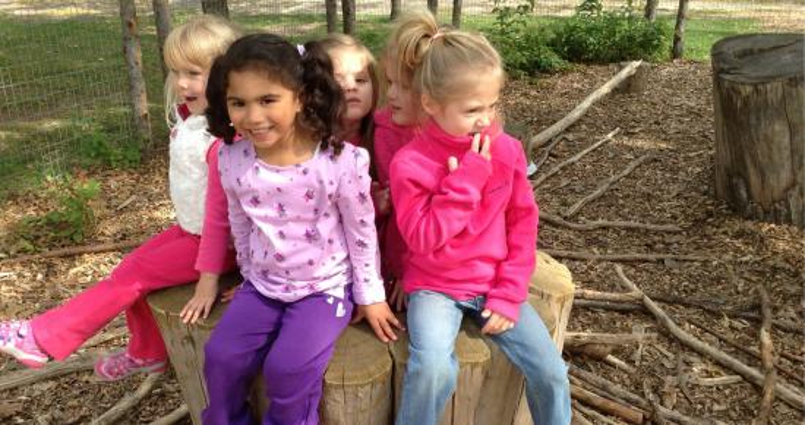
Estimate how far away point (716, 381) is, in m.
3.680
